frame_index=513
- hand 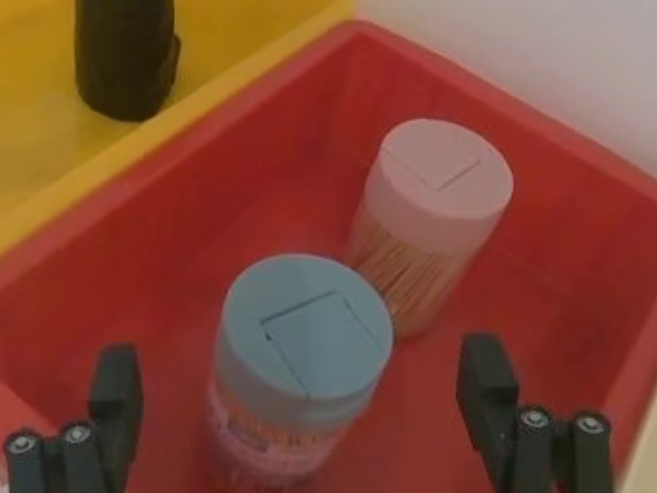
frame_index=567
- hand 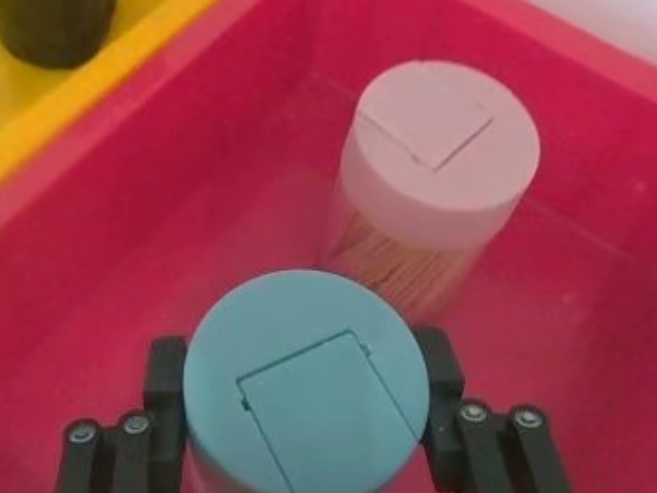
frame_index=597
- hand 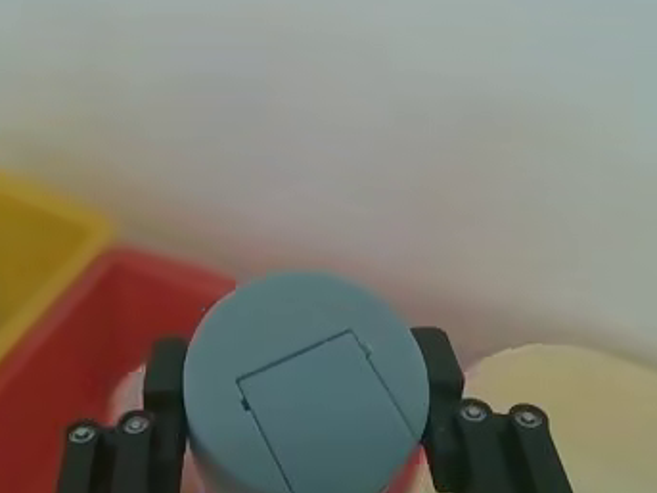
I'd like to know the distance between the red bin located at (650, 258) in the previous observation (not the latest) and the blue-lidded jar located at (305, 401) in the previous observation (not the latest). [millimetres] About 170 mm.
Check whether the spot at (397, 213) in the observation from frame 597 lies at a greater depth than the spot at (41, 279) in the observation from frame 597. No.
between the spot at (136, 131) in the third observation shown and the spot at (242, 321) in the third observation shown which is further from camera The spot at (136, 131) in the third observation shown.
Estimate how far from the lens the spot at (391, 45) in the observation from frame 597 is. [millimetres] About 286 mm.
